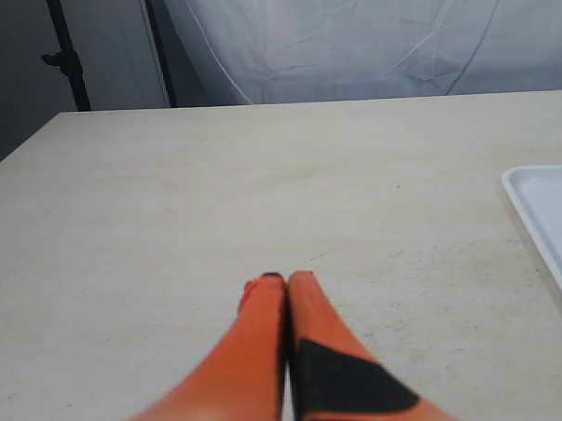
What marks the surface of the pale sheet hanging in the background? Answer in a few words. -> Creases and wrinkles
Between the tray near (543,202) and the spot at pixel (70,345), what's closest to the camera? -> spot at pixel (70,345)
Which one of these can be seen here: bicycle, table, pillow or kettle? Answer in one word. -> Table
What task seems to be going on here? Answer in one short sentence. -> The gripper seems to be handling or reaching for a small red object.
